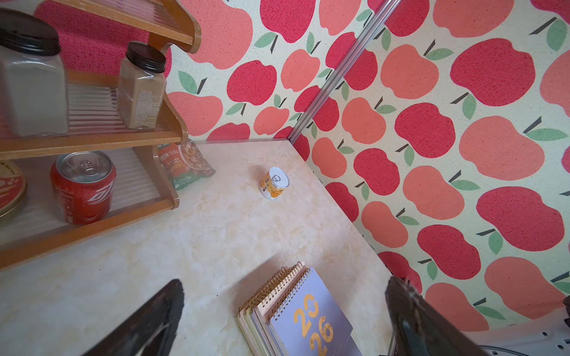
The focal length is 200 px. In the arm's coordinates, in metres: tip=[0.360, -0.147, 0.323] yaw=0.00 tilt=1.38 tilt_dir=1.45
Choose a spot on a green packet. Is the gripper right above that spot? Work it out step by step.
Green packet: at (185, 166)
Where the gripper would land: below the picture
Error right in the picture: about -0.093 m
Error up in the picture: about 0.332 m
Picture right, in the arm's axes = (cos(yaw), sin(yaw)) = (cos(0.00), sin(0.00)) = (1.000, 0.000)
Picture up, in the arm's axes = (-sin(yaw), cos(yaw)) = (0.000, 1.000)
Move = error right * picture right + error up * picture up = -0.093 * (1.000, 0.000) + 0.332 * (0.000, 1.000) = (-0.093, 0.332) m
New position = tip + move = (0.360, -0.147) + (-0.093, 0.332) = (0.267, 0.185) m
Length of the move = sqrt((-0.093)^2 + 0.332^2) = 0.345 m
Lined up (within 0.02 m)? 0.345 >= 0.02, so no
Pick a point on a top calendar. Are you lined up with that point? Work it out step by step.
Top calendar: at (311, 323)
Where the gripper would land: below the picture
Error right in the picture: about 0.219 m
Error up in the picture: about 0.076 m
Picture right, in the arm's axes = (cos(yaw), sin(yaw)) = (cos(0.00), sin(0.00)) = (1.000, 0.000)
Picture up, in the arm's axes = (-sin(yaw), cos(yaw)) = (0.000, 1.000)
Move = error right * picture right + error up * picture up = 0.219 * (1.000, 0.000) + 0.076 * (0.000, 1.000) = (0.219, 0.076) m
New position = tip + move = (0.360, -0.147) + (0.219, 0.076) = (0.579, -0.071) m
Length of the move = sqrt(0.219^2 + 0.076^2) = 0.232 m
Lined up (within 0.02 m)? 0.232 >= 0.02, so no
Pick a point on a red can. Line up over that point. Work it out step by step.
Red can: at (82, 187)
Where the gripper would land: below the picture
Error right in the picture: about -0.176 m
Error up in the picture: about 0.145 m
Picture right, in the arm's axes = (cos(yaw), sin(yaw)) = (cos(0.00), sin(0.00)) = (1.000, 0.000)
Picture up, in the arm's axes = (-sin(yaw), cos(yaw)) = (0.000, 1.000)
Move = error right * picture right + error up * picture up = -0.176 * (1.000, 0.000) + 0.145 * (0.000, 1.000) = (-0.176, 0.145) m
New position = tip + move = (0.360, -0.147) + (-0.176, 0.145) = (0.184, -0.002) m
Length of the move = sqrt((-0.176)^2 + 0.145^2) = 0.228 m
Lined up already (within 0.02 m)? 0.228 >= 0.02, so no
